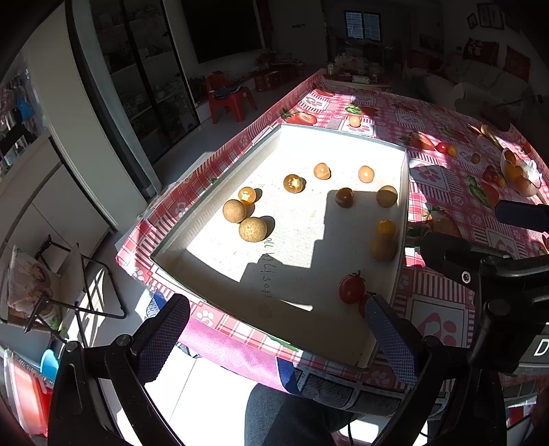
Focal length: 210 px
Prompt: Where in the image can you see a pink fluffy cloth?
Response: Not in view

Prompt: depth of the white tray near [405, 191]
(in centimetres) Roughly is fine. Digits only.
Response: 20

